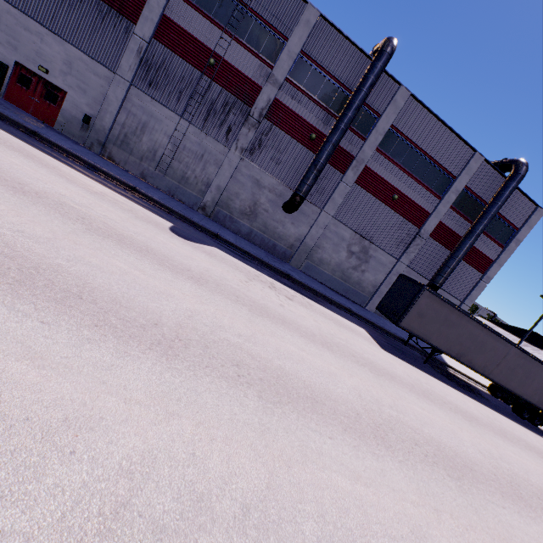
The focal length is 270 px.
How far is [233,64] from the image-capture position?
17.6m

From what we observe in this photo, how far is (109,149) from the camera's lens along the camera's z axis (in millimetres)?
18047

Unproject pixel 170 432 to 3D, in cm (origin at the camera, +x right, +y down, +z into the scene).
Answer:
(-123, 197, 333)

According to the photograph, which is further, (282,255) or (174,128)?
(282,255)

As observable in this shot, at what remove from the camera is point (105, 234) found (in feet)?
24.9

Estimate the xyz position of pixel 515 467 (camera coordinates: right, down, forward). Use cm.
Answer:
(818, 659, 911)

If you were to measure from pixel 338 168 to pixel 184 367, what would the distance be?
19.4 meters

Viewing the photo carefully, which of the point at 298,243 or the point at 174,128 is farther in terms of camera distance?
the point at 298,243

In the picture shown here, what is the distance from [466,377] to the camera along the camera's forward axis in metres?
21.3

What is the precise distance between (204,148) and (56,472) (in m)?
19.5

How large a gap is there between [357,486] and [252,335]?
3737mm

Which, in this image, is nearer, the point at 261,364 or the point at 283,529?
the point at 283,529

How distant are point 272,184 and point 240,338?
1570cm

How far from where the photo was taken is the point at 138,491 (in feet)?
8.52

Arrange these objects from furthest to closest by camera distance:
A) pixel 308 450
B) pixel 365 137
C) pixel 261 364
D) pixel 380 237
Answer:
pixel 380 237 → pixel 365 137 → pixel 261 364 → pixel 308 450

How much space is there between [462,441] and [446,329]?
29.9 ft

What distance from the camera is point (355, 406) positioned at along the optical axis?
6637mm

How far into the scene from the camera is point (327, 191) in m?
20.6

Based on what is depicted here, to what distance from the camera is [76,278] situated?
199 inches

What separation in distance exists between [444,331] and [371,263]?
7962mm

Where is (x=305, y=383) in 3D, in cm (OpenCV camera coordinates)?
(78, 259, 631)

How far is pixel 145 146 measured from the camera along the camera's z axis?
59.9ft

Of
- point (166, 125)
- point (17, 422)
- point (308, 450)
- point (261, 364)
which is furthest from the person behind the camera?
point (166, 125)
